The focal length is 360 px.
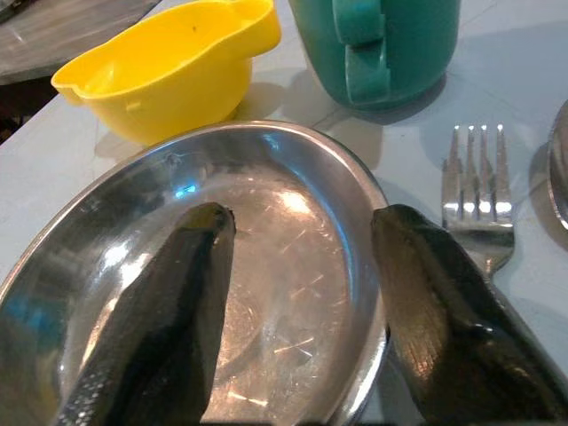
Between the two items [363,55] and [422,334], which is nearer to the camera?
[422,334]

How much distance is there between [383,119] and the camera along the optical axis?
0.615 feet

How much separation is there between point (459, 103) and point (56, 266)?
21.5cm

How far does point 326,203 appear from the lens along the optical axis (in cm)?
15.9

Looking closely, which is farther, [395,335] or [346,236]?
[346,236]

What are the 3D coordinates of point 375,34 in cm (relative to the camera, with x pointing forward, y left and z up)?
(12.0, -3.0, 5.8)

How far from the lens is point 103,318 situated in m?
0.173

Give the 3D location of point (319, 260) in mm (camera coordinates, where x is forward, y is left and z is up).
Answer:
(148, -14, -21)

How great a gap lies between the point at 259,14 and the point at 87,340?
19.1 cm

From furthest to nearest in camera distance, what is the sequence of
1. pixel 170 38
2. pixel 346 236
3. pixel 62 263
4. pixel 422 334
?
pixel 170 38, pixel 62 263, pixel 346 236, pixel 422 334

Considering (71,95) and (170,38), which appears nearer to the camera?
(71,95)

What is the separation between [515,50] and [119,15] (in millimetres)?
567

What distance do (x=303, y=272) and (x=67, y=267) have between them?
0.120 meters

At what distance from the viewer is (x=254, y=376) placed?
0.125 metres

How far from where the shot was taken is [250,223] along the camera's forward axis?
0.175 metres

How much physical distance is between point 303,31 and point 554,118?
0.115 metres

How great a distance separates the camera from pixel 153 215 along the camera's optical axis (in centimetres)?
19.7

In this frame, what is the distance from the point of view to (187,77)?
17.4 cm

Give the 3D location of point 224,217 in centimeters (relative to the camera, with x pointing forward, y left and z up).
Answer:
(9.5, 1.6, -0.2)

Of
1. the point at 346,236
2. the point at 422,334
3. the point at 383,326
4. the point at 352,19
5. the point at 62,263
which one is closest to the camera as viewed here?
the point at 422,334

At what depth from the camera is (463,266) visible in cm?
6.7

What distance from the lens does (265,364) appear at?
126 mm

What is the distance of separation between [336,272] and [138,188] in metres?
0.116
